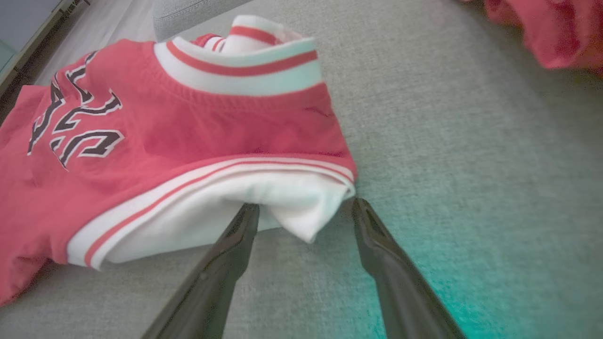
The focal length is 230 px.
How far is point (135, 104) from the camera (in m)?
0.117
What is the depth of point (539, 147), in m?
0.095
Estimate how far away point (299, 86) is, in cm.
9.3
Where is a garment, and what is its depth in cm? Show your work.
Pixel: (175, 130)
Endpoints: (139, 43), (180, 248)
Size in the image = sqrt((180 - 139)^2 + (248 - 43)^2) = 209 px
Physical size ≈ 10.3 cm
Distance from the camera = focal length * physical size / size in the image = 230 * 10.3 / 209 = 11.3 cm
